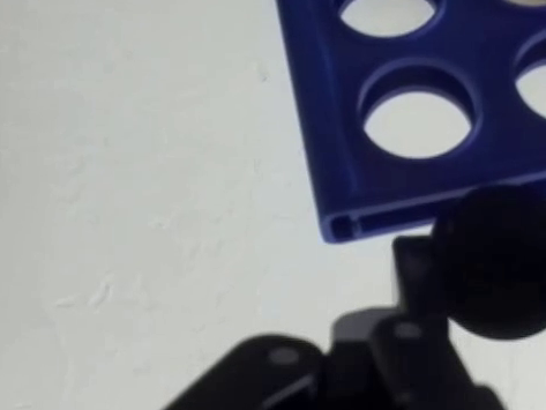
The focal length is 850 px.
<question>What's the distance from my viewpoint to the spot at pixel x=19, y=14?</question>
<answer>36 centimetres</answer>
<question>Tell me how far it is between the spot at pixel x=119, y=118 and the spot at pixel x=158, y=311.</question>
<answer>8 centimetres</answer>
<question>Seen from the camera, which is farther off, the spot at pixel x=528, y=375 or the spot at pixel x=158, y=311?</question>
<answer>the spot at pixel x=528, y=375</answer>
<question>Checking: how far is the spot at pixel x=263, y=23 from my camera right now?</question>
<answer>42 centimetres</answer>
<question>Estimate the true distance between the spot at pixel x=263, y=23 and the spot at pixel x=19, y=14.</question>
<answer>12 centimetres</answer>
